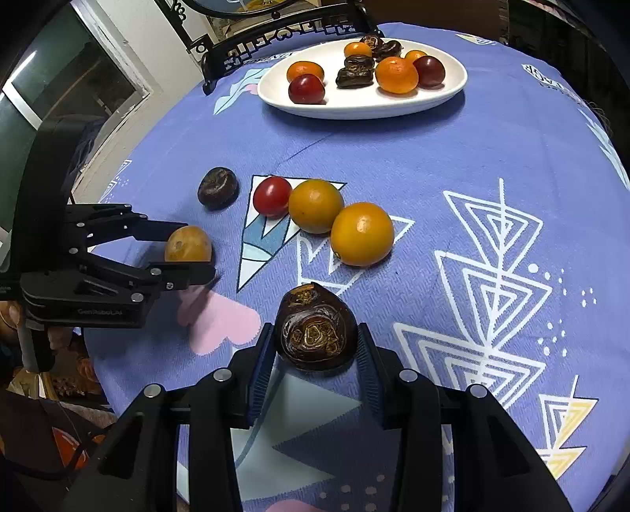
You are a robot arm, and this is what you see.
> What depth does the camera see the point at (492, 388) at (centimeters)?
9.8
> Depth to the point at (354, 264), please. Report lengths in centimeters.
13.4
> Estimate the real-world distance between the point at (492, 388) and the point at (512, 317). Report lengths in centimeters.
4.4
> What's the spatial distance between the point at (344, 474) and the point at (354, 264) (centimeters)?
12.3
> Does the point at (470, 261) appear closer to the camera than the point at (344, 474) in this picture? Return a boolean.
false
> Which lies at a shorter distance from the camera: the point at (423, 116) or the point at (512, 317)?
point at (512, 317)
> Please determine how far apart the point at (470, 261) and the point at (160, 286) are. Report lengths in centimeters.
19.1
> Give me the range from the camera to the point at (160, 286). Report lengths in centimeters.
12.4
